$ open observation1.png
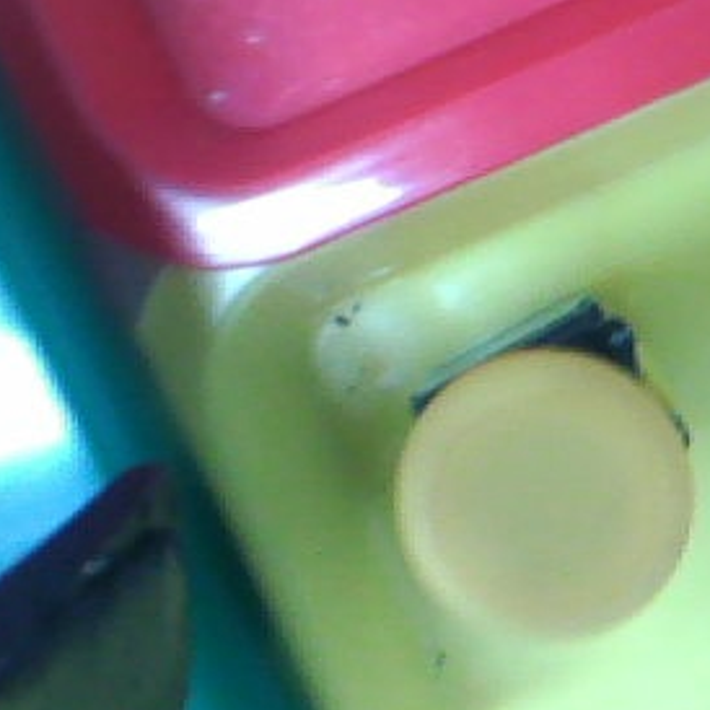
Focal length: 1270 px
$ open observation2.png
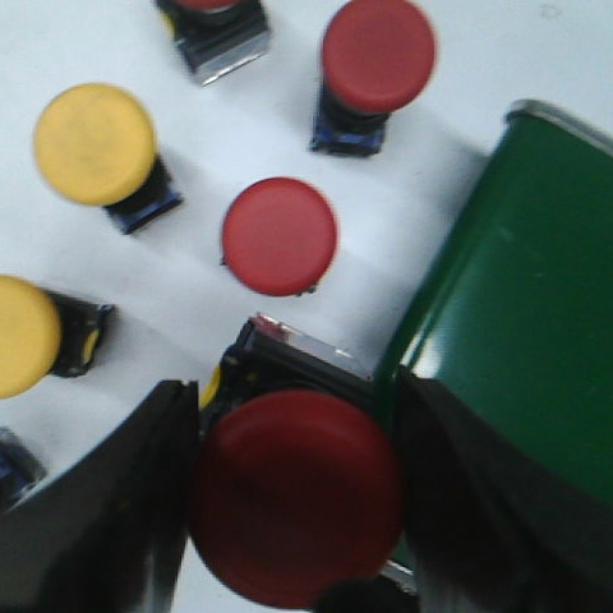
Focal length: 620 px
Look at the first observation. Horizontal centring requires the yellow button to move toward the left.
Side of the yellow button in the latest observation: left.
